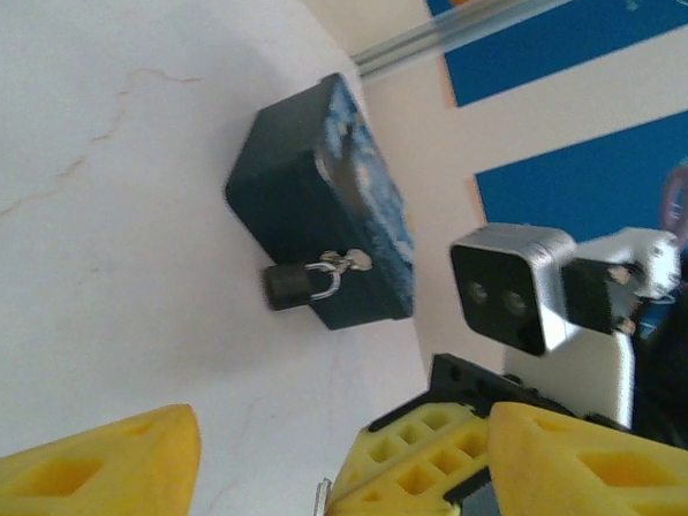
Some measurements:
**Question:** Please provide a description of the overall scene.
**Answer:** A dark box with a mottled blue and white face and a padlock attached to it rests on a pale surface. Yellow gripper fingers extend into view along the bottom, and a silver camera-like device and other mechanical parts appear at the right. Blue panels and a pale wall are visible in the background.

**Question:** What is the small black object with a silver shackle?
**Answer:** It is a padlock.

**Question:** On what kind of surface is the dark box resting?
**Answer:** A white surface with faint brownish veins.

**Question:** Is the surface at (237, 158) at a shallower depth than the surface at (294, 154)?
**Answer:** no

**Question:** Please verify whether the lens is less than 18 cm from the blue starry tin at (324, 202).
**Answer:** no

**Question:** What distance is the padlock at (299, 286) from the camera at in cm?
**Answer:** around 31.7 cm

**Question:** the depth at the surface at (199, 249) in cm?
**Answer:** around 26.7 cm

